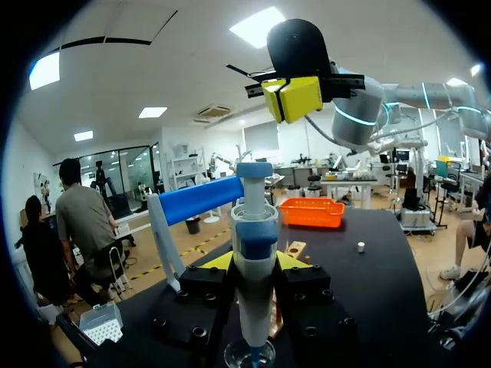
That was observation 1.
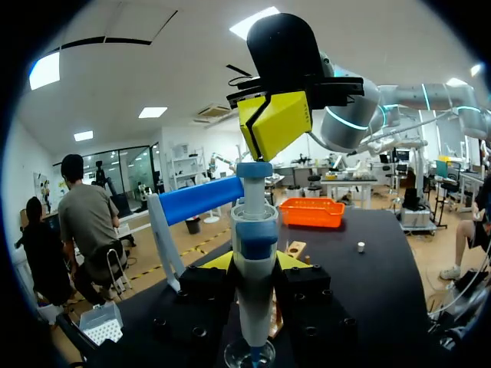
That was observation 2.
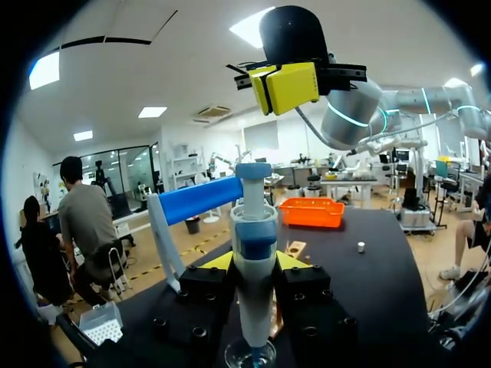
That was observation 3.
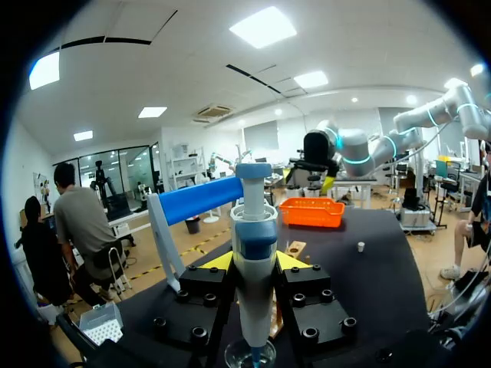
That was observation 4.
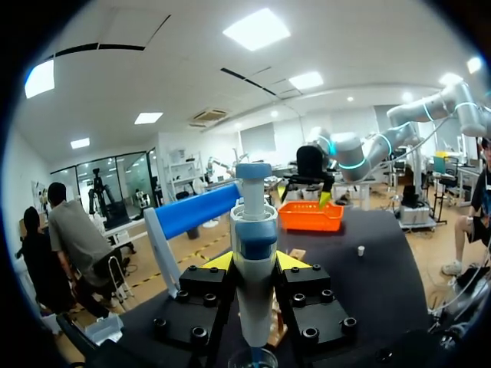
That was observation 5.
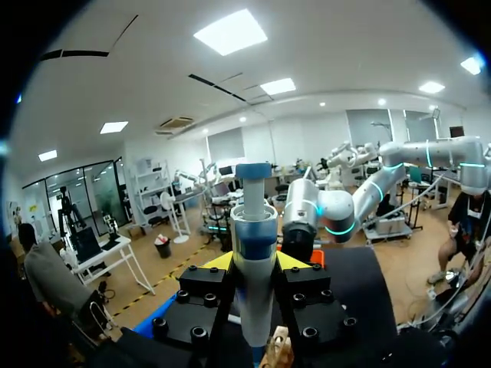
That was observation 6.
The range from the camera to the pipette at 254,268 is 0.09m.
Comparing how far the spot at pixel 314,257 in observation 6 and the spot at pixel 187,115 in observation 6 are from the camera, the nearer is the spot at pixel 314,257 in observation 6.
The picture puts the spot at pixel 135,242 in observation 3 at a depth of 2.32m.
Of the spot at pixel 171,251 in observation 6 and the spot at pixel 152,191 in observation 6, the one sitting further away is the spot at pixel 152,191 in observation 6.
